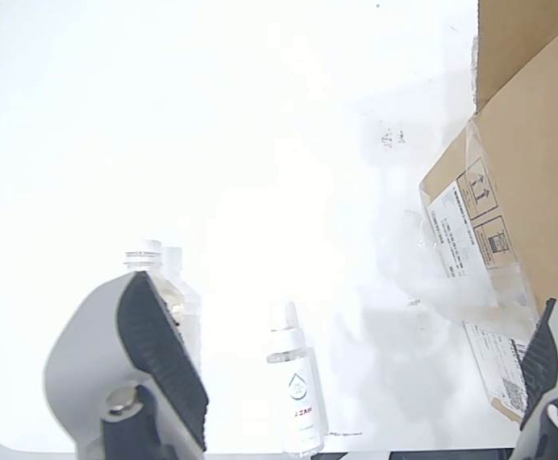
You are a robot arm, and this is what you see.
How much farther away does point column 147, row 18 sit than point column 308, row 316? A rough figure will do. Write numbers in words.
seven centimetres
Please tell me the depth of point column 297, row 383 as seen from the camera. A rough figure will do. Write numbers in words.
thirty-three centimetres
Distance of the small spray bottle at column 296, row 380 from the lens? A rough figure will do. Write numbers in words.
thirty-three centimetres
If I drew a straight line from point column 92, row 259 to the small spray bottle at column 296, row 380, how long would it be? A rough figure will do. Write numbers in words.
twenty-three centimetres
